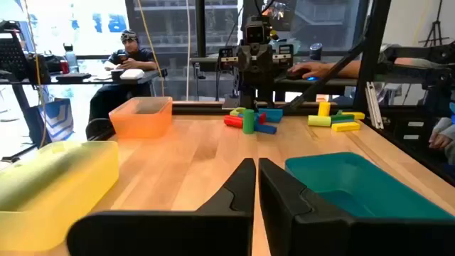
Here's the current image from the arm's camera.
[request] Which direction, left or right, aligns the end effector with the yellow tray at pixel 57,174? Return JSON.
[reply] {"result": "left"}
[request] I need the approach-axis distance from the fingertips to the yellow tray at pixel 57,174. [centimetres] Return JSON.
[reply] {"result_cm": 26.2}
